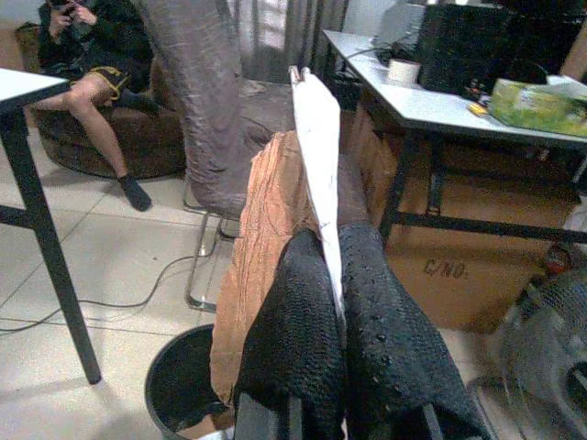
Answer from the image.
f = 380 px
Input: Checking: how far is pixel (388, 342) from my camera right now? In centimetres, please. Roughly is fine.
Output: 6 cm
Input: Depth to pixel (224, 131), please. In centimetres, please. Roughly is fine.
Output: 106 cm
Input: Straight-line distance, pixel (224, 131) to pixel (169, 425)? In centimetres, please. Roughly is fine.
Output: 75 cm
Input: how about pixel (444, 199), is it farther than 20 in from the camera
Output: yes
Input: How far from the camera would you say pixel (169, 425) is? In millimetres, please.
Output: 832 mm
